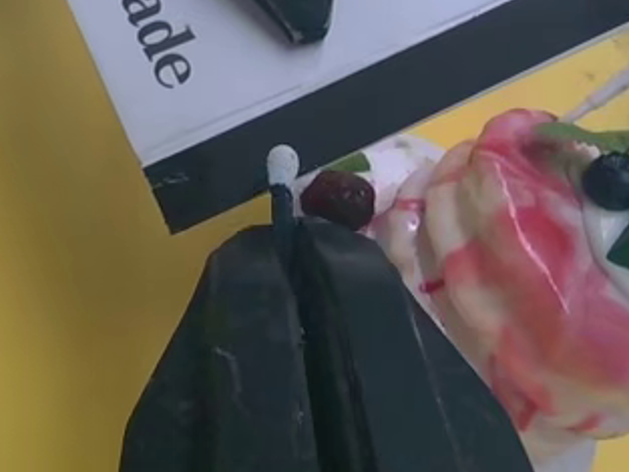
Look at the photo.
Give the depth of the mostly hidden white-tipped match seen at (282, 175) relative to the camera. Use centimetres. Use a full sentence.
The mostly hidden white-tipped match seen at (282, 175) has a depth from the camera of 11 cm.
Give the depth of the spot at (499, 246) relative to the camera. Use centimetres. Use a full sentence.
The spot at (499, 246) has a depth from the camera of 19 cm.
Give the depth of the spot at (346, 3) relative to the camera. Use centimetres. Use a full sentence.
The spot at (346, 3) has a depth from the camera of 12 cm.
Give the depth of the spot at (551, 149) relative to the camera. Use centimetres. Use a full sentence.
The spot at (551, 149) has a depth from the camera of 20 cm.
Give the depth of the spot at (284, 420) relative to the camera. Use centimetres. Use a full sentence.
The spot at (284, 420) has a depth from the camera of 7 cm.
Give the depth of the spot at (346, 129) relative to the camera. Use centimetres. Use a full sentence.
The spot at (346, 129) has a depth from the camera of 12 cm.
